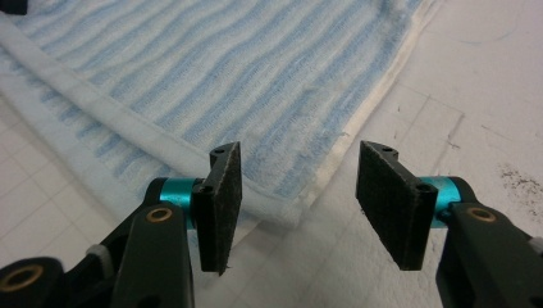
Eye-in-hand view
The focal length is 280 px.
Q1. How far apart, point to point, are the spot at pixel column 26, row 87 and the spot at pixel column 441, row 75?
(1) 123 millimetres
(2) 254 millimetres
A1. (2) 254 millimetres

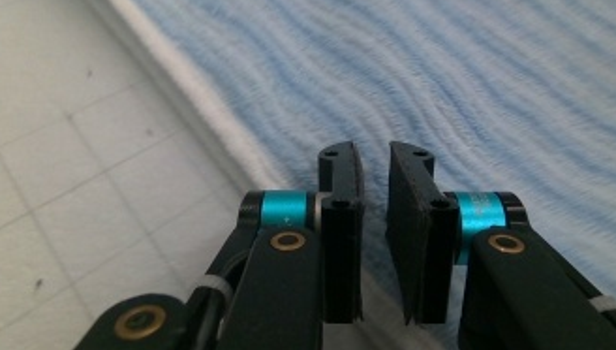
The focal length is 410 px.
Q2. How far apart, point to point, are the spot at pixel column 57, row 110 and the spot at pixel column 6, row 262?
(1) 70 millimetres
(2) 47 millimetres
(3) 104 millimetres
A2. (2) 47 millimetres

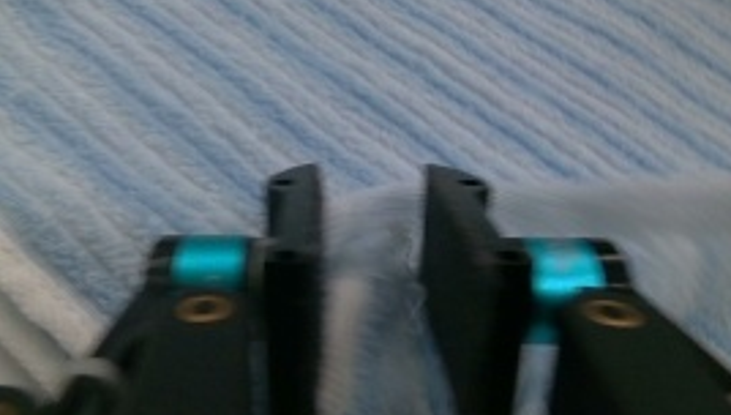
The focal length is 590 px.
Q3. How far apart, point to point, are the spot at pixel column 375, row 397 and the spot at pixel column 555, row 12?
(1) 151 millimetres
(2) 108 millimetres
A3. (1) 151 millimetres

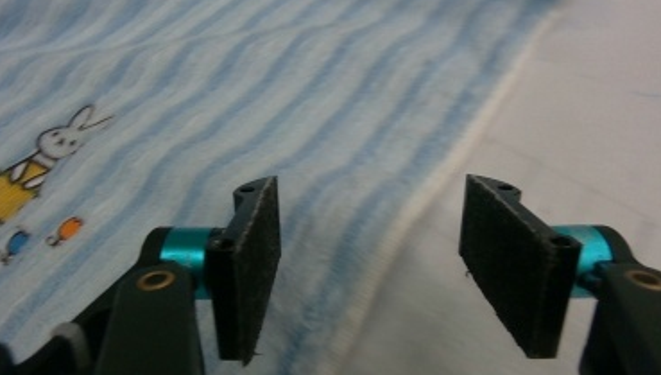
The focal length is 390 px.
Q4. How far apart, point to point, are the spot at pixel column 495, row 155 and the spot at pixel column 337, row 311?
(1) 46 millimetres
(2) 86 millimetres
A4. (2) 86 millimetres

